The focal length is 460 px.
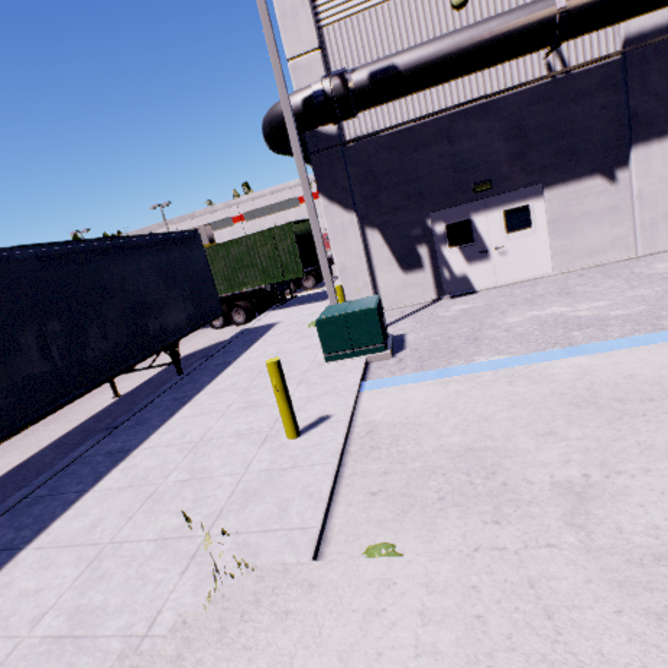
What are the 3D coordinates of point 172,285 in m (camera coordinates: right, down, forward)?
(-4.44, -1.30, 12.35)

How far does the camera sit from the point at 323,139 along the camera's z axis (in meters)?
13.7

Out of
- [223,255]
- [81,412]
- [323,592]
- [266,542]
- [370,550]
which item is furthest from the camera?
[223,255]

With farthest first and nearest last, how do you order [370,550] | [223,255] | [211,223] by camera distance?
[211,223] → [223,255] → [370,550]

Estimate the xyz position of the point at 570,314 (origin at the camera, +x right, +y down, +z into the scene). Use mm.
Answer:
(4689, -353, 9878)

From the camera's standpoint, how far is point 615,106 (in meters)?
12.9

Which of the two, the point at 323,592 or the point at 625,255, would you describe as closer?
the point at 323,592

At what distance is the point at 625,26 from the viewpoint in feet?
40.2

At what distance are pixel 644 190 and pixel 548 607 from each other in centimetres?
1362

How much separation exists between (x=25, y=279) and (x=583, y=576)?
8.57 m

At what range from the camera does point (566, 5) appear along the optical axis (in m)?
11.1

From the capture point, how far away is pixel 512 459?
508 centimetres

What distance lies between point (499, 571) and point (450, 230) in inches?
475

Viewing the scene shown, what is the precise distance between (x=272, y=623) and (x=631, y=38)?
15.0 meters

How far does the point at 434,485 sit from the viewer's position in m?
4.90

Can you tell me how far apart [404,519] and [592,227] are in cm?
1205

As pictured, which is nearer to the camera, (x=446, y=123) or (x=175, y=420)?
(x=175, y=420)

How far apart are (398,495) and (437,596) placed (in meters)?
1.98

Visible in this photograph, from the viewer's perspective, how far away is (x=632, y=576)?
278 centimetres

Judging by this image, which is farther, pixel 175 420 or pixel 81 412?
pixel 81 412

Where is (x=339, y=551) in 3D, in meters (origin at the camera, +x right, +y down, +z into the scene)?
(0.03, 2.01, 4.17)

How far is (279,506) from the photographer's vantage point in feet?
16.1

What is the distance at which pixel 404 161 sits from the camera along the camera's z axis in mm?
13801
